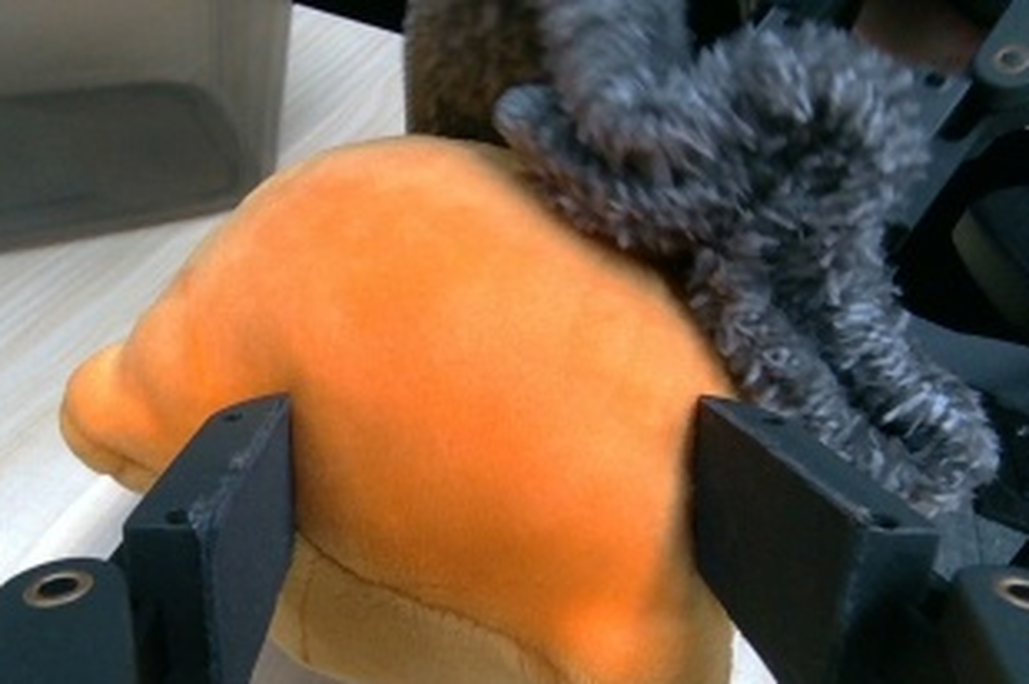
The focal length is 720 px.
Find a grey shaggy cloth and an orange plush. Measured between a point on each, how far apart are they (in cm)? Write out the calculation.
Grey shaggy cloth: at (728, 157), depth ≈ 9.7 cm
Orange plush: at (489, 356), depth ≈ 8.6 cm
Gap across the image ≈ 4.3 cm
Depth gap = 9.7 - 8.6 = 1.1 cm
Distance = √(gap across the image² + depth gap²) = √(4.3² + 1.1²) = 4.4 cm
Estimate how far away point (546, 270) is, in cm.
8.7
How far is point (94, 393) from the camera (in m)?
0.115
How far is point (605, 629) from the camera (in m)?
0.083
